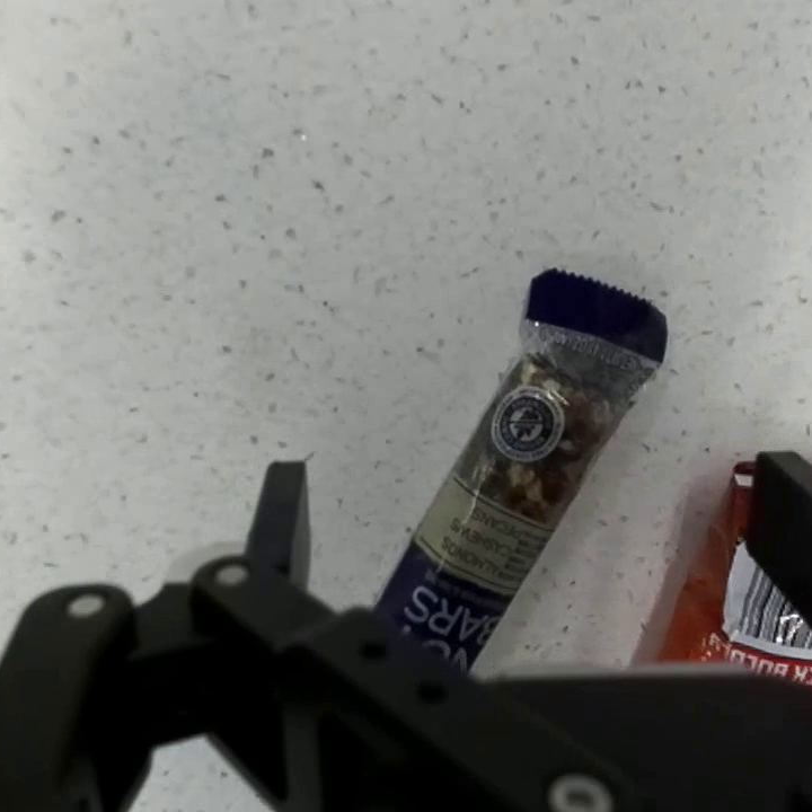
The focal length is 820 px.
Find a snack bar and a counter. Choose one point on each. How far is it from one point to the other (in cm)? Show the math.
Snack bar: pixel (508, 502), depth ≈ 22.5 cm
Counter: pixel (41, 305), depth ≈ 20.1 cm
Difference in the image plane ≈ 12.8 cm
Depth difference = 22.5 - 20.1 = 2.4 cm
Straight-line distance = √(difference in the image plane² + depth difference²) = √(12.8² + 2.4²) = 13.0 cm
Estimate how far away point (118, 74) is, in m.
0.188
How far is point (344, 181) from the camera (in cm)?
20.6
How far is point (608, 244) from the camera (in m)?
0.227
